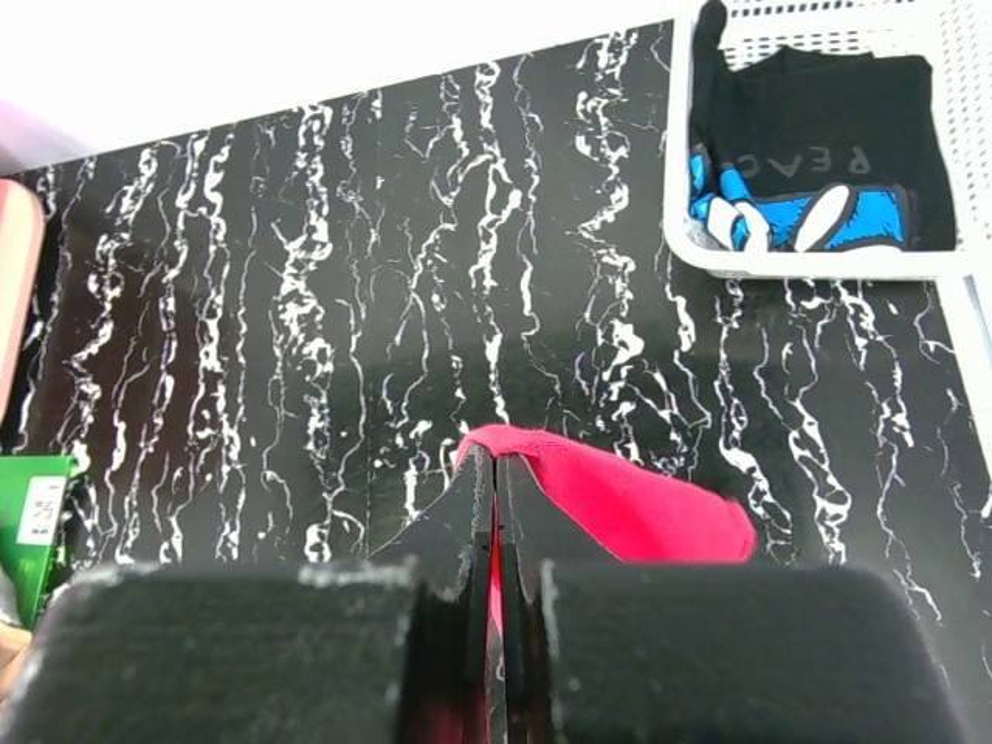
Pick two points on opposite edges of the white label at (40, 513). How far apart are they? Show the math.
Actual size ≈ 7.1 cm
Endpoints: (34, 545), (49, 477)
Size in pixels = sqrt((49 - 34)^2 + (545 - 477)^2) = 70 px
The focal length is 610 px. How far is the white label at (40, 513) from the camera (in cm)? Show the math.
Distance = focal length * actual size / size in pixels = 610 * 7.1 / 70 = 61.9 cm
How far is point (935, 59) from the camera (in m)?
0.53
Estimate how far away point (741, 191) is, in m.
0.47
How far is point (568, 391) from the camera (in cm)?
55.3
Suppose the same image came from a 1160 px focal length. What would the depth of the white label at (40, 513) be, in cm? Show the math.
Distance = focal length * actual size / size in pixels = 1160 * 7.1 / 70 = 117.7 cm
